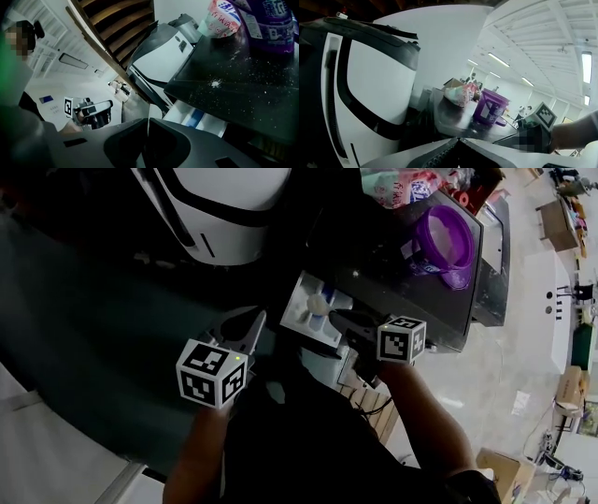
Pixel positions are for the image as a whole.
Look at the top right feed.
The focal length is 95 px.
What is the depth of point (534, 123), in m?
0.20
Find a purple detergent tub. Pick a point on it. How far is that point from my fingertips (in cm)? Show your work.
Where the fingertips would meet: at (463, 134), depth ≈ 11.0 cm
Purple detergent tub: at (490, 108), depth ≈ 46.5 cm
Ahead = object depth - fingertip depth = 46.5 - 11.0 = 35.5 cm
Right of the fingertips ≈ 15.9 cm
Down from the fingertips ≈ 3.6 cm
Straight-line distance = √(ahead² + right² + down²) = √(35.5² + 15.9² + 3.6²) = 39.1 cm
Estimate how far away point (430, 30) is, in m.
1.32
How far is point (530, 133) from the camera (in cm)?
18.4
